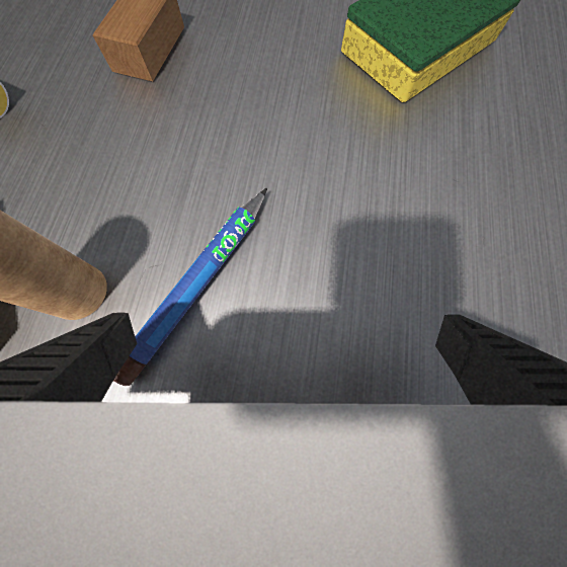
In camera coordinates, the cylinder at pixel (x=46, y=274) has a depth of 112 mm.
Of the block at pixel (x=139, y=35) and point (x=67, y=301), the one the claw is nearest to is point (x=67, y=301).
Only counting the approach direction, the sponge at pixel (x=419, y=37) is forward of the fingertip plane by 127 mm.
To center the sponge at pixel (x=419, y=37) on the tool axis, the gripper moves 73 mm right and 104 mm up.
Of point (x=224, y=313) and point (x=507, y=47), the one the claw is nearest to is point (x=224, y=313).
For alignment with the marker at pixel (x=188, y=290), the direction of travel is left.
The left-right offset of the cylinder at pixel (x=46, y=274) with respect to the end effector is 88 mm left.
